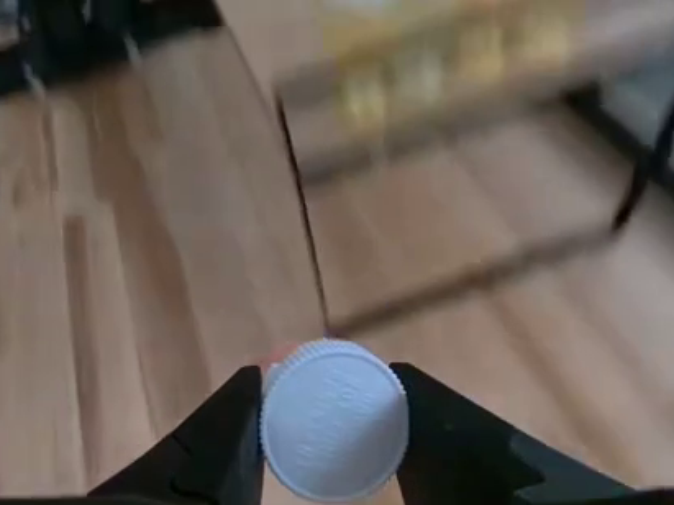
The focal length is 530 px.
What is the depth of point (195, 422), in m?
0.08
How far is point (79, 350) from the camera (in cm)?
36.1
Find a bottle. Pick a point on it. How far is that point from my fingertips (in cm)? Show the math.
Where the fingertips would meet: at (332, 384), depth ≈ 10.9 cm
Bottle: at (332, 420), depth ≈ 8.8 cm
Forward = object depth − fingertip depth = 8.8 − 10.9 = -2.1 cm
Right of the fingertips ≈ -0.2 cm
Down from the fingertips ≈ 0.2 cm
Straight-line distance = √(forward² + right² + down²) = √((-2.1)² + (-0.2)² + 0.2²) = 2.1 cm
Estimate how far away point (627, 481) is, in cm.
25.8
